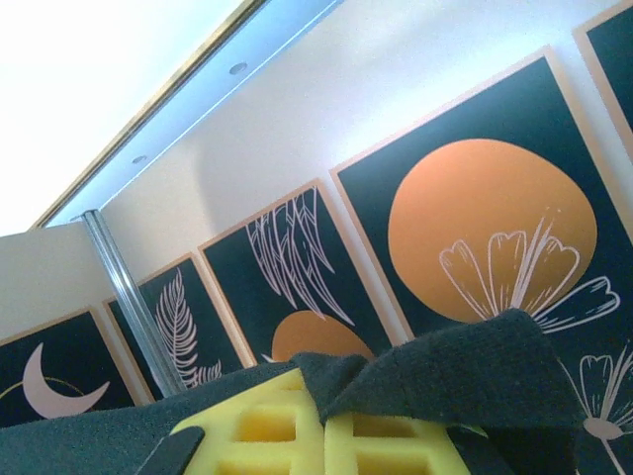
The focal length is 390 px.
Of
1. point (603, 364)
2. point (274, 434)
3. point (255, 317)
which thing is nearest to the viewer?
point (274, 434)

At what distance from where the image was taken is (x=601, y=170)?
0.452 m

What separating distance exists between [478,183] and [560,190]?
0.096 metres

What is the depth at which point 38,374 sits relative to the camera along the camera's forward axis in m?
0.757

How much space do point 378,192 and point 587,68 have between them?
0.947 ft

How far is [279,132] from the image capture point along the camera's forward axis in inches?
25.52

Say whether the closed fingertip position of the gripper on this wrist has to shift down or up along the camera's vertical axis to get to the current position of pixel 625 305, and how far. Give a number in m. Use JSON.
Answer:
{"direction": "down", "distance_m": 0.044}

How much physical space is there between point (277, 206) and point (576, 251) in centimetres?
44.8

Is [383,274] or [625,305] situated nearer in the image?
[625,305]

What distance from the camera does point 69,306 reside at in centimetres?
84.5

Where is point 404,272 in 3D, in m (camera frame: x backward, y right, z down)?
(-0.601, 0.135, 0.047)

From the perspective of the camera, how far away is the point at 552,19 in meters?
0.440

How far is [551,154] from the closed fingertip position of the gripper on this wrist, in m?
0.495

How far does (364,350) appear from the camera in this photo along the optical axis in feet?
2.199

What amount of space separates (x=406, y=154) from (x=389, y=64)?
0.125 m

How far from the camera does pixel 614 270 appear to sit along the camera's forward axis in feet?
1.543

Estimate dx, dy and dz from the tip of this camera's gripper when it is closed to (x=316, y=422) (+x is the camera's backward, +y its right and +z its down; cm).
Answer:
(2.8, -0.2, -0.4)

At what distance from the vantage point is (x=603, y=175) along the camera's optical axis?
0.452 meters

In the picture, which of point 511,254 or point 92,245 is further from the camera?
point 92,245

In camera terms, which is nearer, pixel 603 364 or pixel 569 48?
pixel 569 48

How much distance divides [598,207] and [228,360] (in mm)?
719

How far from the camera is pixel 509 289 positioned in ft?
1.748

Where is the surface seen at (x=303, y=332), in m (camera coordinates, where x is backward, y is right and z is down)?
(-0.726, -0.024, 0.169)

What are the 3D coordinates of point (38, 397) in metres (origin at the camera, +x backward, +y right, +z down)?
(-0.745, -0.535, 0.299)

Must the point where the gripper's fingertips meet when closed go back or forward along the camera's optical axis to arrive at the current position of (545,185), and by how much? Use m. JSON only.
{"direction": "forward", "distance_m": 0.390}

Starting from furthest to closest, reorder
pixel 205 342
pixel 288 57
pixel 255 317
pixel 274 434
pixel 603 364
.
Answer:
pixel 205 342
pixel 255 317
pixel 288 57
pixel 603 364
pixel 274 434

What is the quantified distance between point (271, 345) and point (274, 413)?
73.1 cm
